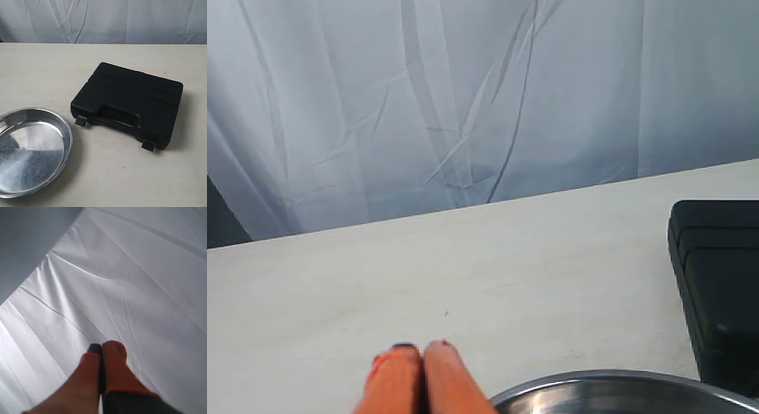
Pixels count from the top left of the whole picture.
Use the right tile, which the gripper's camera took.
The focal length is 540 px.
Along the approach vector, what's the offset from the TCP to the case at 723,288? Roughly 9.9 in ahead of the tips.
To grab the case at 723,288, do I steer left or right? I'd say right.
